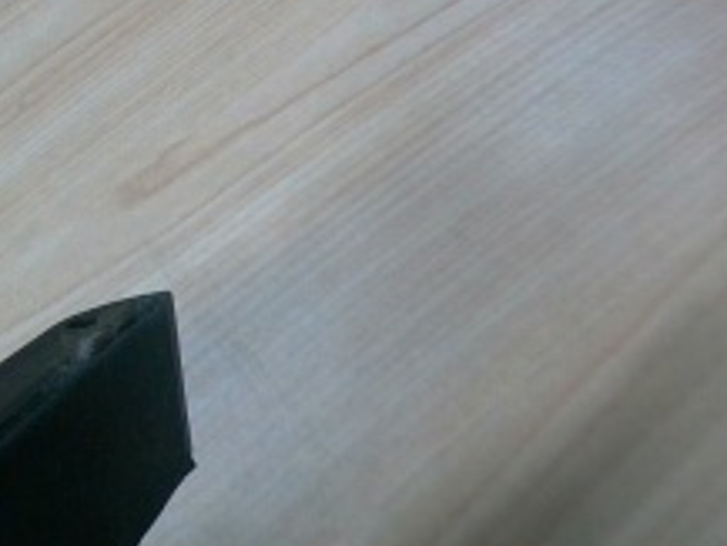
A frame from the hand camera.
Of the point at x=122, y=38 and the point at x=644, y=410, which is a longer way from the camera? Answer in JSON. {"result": "point at x=122, y=38"}
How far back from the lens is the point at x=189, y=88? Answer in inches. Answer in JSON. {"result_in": 7.3}
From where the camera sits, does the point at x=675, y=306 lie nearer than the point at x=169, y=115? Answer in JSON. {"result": true}
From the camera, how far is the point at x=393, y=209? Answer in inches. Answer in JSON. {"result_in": 6.4}
